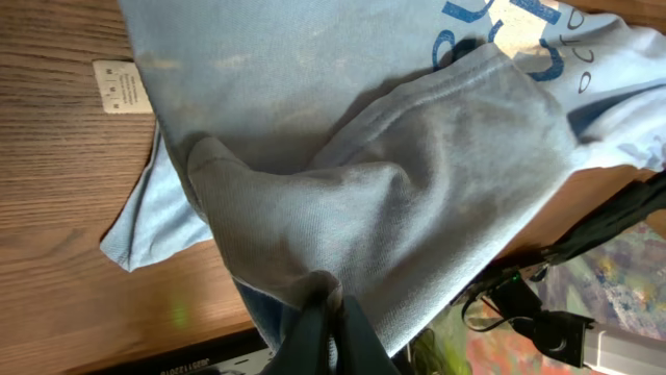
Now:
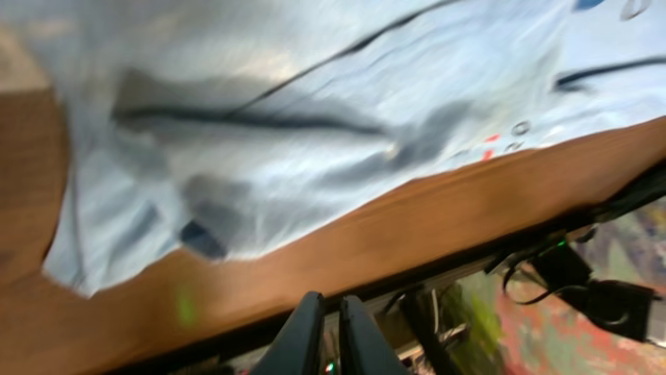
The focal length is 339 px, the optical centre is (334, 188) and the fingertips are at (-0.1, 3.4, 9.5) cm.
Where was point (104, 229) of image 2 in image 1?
[156, 216]
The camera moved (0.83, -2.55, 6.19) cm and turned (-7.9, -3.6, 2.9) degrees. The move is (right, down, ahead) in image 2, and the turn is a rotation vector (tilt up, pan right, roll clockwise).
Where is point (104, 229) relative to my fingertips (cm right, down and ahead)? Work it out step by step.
Same point in image 1: (156, 216)
Lens distortion: small
Without the rotation = (156, 216) rotated by (7.9, 3.6, -2.9) degrees = (183, 177)
Shift in x = 183 - 104 = 79 px
Pixels from centre = 183 - 334 = -151 px
Depth = (focal length * move right - pixels from centre * move ahead) / shift = (339 * 0.83 - (-151) * 6.19) / 79 = (281.37 - (-934.69)) / 79 = 1216.06 / 79 = 15.4 cm
Right of the camera ≈ -10.6 cm
Down from the camera ≈ 1.9 cm
Offset = (right, down, depth) - fingertips = (-10.6, 1.9, 15.4) - (-0.1, 3.4, 9.5) = (-10.5, -1.5, 5.9) cm
Would closing now pinch that exact spot? no
